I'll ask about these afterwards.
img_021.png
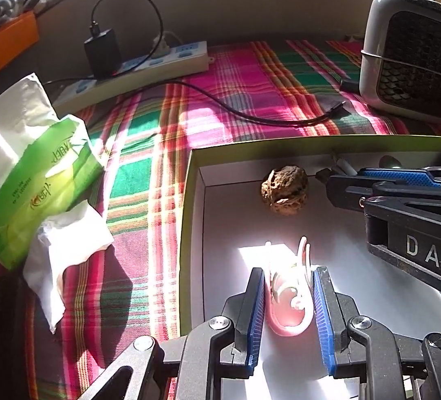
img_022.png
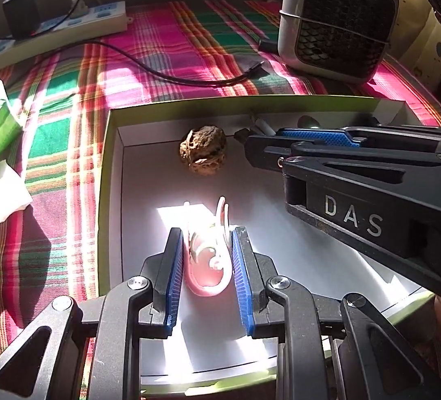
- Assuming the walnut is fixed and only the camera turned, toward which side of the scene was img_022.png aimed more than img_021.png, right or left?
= right
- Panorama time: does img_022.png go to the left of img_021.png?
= no
